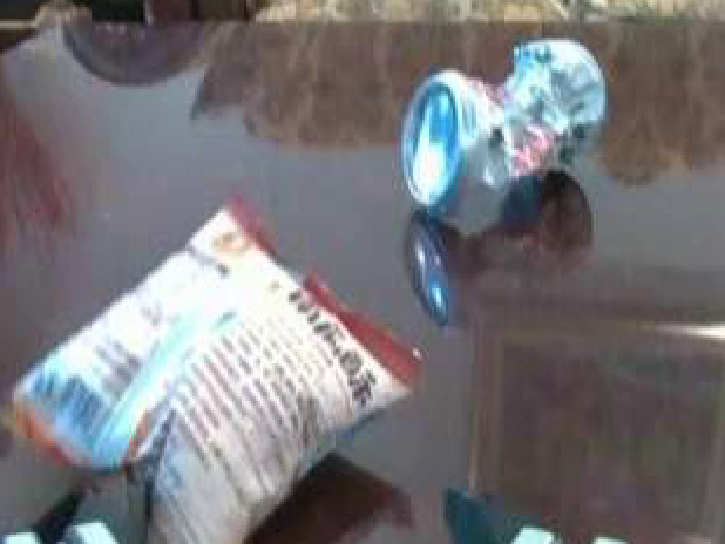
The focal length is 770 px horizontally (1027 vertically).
Input: Estimate, in the real 3D scene, the distance from the spot at pixel (329, 376) to the spot at pixel (536, 392).
a. 2.9 cm b. 1.7 cm c. 5.1 cm d. 8.8 cm
Output: d.
Input: how far away is the crumpled pinkish snack wrapper at (214, 383) from the camera in this shot
a. 30.7 cm b. 20.9 cm
Output: b.
Input: Between the crumpled pinkish snack wrapper at (214, 383) and the spot at pixel (686, 191), what's the distance?
a. 8.7 cm b. 13.2 cm c. 30.3 cm d. 20.0 cm
Output: c.
Input: Can you tell if the spot at pixel (435, 263) is closer to the camera than the spot at pixel (686, 191)?
a. No b. Yes
Output: b.
